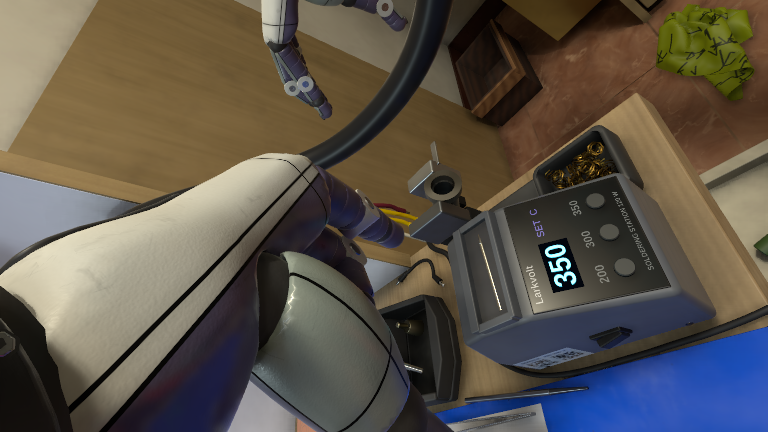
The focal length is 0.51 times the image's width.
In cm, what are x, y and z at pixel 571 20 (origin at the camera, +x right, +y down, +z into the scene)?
(59.1, -61.7, 127.0)

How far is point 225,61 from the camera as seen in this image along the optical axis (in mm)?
979

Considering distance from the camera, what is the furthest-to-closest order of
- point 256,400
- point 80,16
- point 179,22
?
point 179,22 > point 80,16 > point 256,400

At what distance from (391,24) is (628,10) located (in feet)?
3.82

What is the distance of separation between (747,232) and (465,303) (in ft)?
0.76

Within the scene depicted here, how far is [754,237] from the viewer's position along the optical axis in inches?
11.78

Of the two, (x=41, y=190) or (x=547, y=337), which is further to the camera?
(x=41, y=190)

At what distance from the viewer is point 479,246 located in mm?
257

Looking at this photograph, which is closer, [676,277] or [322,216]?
[322,216]

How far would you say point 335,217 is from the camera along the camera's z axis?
0.499 ft

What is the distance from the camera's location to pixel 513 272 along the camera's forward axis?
23.4 centimetres

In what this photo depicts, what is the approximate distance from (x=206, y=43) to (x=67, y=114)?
38.0 centimetres

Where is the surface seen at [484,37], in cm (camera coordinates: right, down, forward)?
(38.5, -68.4, 154.4)

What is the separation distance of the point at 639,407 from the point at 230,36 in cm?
112.1

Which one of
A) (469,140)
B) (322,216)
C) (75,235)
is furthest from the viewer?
(469,140)

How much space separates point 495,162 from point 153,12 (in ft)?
3.54

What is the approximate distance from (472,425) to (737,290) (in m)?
0.23

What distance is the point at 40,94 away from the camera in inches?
28.41

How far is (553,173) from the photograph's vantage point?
33.7cm

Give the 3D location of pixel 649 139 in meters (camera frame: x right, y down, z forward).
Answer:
(0.190, -0.055, 0.288)

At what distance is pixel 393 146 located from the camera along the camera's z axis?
3.782 ft

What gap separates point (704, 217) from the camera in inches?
9.72

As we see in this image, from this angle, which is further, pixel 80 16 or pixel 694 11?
pixel 694 11
